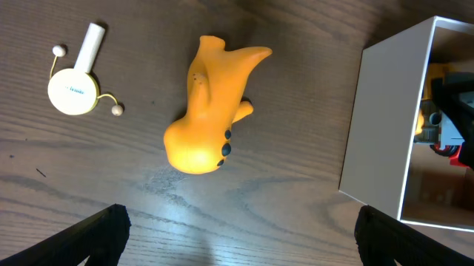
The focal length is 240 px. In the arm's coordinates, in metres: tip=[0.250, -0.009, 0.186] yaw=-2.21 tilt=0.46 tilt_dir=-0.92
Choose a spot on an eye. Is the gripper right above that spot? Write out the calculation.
Eye: pixel (226, 148)
Going straight down, the gripper lands at: (217, 165)
Error right in the picture: about 0.008 m
Error up in the picture: about 0.017 m
Picture right, in the arm's axes = (cos(yaw), sin(yaw)) = (cos(-2.21), sin(-2.21)) = (-0.597, -0.803)
Picture up, in the arm's axes = (-sin(yaw), cos(yaw)) = (0.803, -0.597)
Move = error right * picture right + error up * picture up = 0.008 * (-0.597, -0.803) + 0.017 * (0.803, -0.597) = (0.009, -0.017) m
New position = tip + move = (0.250, -0.009) + (0.009, -0.017) = (0.259, -0.026) m
Length of the move = sqrt(0.009^2 + (-0.017)^2) = 0.019 m
Lined up (within 0.02 m)? 0.019 < 0.02, so yes
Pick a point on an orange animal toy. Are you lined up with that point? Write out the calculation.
Orange animal toy: pixel (198, 134)
Going straight down, the gripper lands at: (217, 165)
Error right in the picture: about -0.019 m
Error up in the picture: about 0.031 m
Picture right, in the arm's axes = (cos(yaw), sin(yaw)) = (cos(-2.21), sin(-2.21)) = (-0.597, -0.803)
Picture up, in the arm's axes = (-sin(yaw), cos(yaw)) = (0.803, -0.597)
Move = error right * picture right + error up * picture up = -0.019 * (-0.597, -0.803) + 0.031 * (0.803, -0.597) = (0.036, -0.003) m
New position = tip + move = (0.250, -0.009) + (0.036, -0.003) = (0.286, -0.012) m
Length of the move = sqrt(0.036^2 + (-0.003)^2) = 0.036 m
Lined up (within 0.02 m)? 0.036 >= 0.02, so no
